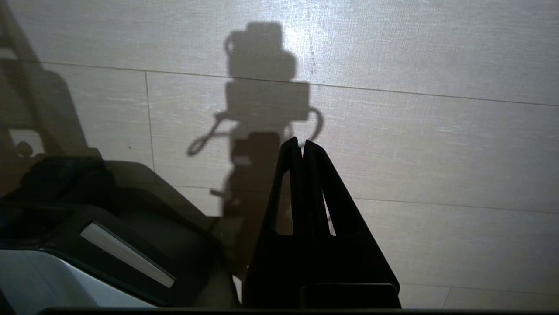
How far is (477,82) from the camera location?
0.44 metres

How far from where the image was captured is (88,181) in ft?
1.38

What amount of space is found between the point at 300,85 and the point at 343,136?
11.3 cm

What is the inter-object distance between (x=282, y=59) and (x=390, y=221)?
0.36m

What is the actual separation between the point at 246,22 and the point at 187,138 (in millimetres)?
207

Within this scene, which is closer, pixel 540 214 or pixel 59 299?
pixel 59 299

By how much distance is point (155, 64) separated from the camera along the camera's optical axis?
1.418ft

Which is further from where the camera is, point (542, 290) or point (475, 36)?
point (542, 290)

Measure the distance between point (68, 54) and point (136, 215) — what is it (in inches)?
10.59

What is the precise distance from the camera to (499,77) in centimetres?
43.8

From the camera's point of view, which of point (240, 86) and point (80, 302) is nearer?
point (80, 302)

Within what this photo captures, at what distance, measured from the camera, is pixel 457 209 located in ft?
1.74

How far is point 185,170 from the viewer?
499 mm

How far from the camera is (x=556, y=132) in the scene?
0.47 m

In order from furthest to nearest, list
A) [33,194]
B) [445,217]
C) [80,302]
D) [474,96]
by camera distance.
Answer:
[445,217] → [474,96] → [33,194] → [80,302]

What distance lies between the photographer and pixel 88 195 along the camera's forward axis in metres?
0.41

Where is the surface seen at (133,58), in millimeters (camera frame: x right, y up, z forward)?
(-223, 149, 429)

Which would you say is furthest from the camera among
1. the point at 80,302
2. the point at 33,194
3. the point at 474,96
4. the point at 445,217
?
the point at 445,217

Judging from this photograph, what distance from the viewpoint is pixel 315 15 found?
406 millimetres

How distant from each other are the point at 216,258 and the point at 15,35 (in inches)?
18.36

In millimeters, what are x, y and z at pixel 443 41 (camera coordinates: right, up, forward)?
(247, 172, 418)

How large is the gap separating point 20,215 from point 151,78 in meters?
0.25

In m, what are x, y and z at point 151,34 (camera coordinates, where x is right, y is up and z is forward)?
(-0.189, 0.181, 0.416)
